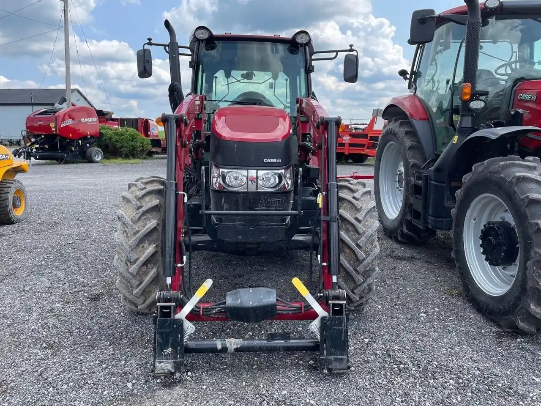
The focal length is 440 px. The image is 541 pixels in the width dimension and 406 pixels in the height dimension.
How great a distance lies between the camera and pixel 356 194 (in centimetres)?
346

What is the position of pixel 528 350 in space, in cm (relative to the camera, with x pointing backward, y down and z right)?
(-282, 94, 164)

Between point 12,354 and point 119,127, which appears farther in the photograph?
point 119,127

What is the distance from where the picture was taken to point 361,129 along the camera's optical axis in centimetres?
1817

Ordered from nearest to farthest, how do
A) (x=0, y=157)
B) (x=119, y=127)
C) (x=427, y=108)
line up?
(x=427, y=108)
(x=0, y=157)
(x=119, y=127)

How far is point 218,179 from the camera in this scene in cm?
309

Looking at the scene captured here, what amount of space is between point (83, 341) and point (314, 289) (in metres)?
1.83

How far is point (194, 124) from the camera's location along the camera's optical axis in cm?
364

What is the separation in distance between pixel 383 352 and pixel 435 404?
529mm

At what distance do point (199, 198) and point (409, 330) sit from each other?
6.10 ft

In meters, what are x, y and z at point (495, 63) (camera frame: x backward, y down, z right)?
(-4.05, -1.28, 2.06)

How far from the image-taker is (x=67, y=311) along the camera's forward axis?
348 cm

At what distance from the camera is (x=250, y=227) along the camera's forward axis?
3053mm

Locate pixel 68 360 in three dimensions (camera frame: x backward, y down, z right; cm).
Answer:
(-273, 97, -124)

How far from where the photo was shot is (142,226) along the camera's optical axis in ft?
10.2

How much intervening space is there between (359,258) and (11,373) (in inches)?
89.5

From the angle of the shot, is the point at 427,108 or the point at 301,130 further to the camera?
the point at 427,108

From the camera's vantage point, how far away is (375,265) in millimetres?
3141

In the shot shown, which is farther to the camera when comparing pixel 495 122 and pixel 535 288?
pixel 495 122

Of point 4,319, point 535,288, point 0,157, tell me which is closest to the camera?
point 535,288

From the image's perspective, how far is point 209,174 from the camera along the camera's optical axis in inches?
129

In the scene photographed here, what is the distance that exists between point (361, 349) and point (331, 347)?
0.44 meters

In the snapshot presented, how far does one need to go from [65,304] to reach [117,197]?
19.1 ft
